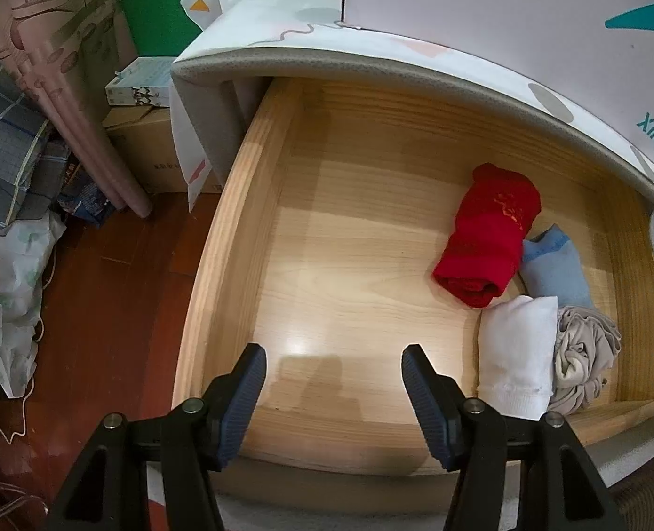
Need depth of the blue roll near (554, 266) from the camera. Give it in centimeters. Approximately 17.2 cm.
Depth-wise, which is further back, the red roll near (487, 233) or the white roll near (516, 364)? The red roll, it's more distant.
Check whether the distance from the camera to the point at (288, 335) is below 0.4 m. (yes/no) Yes
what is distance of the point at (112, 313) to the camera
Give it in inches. I'd estimate 19.8 in.
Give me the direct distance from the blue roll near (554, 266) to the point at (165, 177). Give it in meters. Roughly 0.668 m.
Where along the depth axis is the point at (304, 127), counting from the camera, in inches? Close to 10.0 in.
